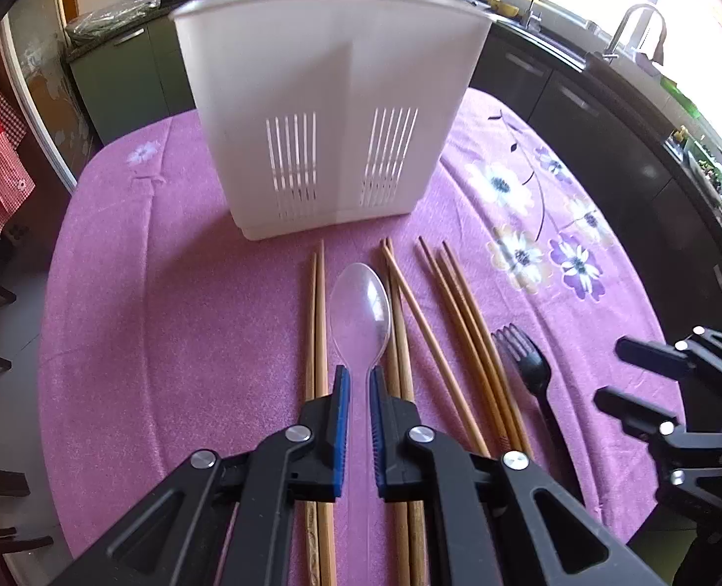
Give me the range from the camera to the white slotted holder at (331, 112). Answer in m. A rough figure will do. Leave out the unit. 0.13
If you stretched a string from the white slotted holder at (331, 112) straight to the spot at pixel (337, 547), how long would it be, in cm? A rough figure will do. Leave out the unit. 22
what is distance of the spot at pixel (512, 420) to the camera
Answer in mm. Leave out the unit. 161
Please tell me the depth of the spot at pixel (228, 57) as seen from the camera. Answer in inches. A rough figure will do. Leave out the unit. 3
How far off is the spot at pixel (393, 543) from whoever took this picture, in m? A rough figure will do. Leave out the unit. 0.12
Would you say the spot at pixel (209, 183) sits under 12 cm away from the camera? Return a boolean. false
